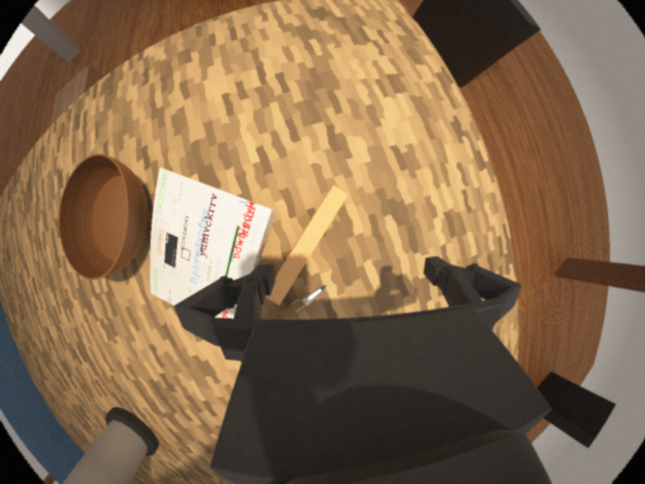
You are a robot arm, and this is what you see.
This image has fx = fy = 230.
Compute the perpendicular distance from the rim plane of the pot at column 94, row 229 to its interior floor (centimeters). 4.4 cm
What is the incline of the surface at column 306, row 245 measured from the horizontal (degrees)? 0°
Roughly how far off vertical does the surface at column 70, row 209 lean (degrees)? 5°
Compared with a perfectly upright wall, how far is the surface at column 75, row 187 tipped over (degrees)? 4°
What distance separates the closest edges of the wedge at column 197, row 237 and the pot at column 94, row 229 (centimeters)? 1.1 cm
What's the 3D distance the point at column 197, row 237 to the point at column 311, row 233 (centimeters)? 8.9 cm
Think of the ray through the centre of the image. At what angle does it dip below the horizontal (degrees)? 82°
